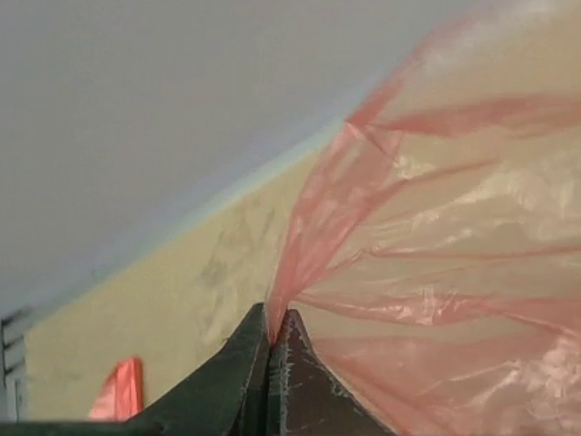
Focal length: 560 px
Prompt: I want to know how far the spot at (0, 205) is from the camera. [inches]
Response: Roughly 19.6 in

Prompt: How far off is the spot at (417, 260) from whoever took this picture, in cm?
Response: Roughly 42.2 cm

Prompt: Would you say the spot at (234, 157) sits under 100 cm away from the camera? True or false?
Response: True

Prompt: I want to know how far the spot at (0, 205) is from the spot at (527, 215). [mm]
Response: Roughly 441 mm

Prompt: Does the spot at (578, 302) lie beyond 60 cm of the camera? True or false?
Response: False

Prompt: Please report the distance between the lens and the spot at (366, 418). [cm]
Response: Roughly 7.9 cm

